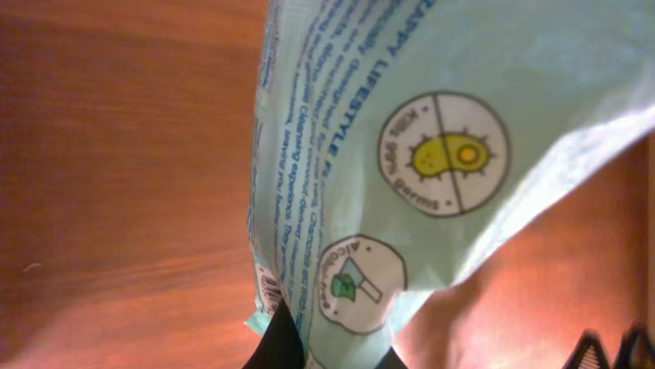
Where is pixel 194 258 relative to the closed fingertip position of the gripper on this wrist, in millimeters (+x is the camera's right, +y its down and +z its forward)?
(-150, 49, 278)

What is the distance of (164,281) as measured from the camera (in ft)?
1.181

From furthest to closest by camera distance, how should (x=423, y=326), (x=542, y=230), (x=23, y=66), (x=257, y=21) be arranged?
(x=542, y=230), (x=423, y=326), (x=257, y=21), (x=23, y=66)

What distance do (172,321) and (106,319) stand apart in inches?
2.46

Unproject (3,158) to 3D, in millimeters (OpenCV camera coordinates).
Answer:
(-298, -24, 301)

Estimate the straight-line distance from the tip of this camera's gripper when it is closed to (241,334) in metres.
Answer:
0.351

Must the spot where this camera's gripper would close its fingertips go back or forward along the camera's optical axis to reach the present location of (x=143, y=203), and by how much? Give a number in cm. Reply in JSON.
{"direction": "forward", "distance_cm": 25.5}

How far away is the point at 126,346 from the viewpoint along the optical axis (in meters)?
0.346

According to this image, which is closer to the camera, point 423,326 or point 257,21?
point 257,21

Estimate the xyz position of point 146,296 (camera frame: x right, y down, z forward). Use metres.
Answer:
(-0.195, 0.119, 0.353)

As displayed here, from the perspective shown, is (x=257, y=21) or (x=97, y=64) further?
(x=257, y=21)

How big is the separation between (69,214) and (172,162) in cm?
10.7

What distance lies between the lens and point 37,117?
0.311 m

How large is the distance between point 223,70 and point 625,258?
3.135 ft

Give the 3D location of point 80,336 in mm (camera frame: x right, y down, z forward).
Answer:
(-249, 151, 329)

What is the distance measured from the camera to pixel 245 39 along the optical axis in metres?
0.391

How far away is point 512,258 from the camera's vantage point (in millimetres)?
601

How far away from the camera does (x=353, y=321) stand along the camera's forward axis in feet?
0.208

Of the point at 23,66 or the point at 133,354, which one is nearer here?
the point at 23,66

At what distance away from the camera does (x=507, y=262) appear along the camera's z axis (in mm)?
594

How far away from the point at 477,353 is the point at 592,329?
0.354m

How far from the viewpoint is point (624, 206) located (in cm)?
76.4

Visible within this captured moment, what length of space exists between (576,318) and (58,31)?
0.967 metres

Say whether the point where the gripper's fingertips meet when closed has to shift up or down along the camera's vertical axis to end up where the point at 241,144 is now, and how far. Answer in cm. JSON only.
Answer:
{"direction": "up", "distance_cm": 8.2}

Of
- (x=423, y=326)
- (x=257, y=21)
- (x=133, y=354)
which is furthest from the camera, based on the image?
(x=423, y=326)

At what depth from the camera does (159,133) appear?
35.5 centimetres

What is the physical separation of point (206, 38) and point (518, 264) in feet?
2.049
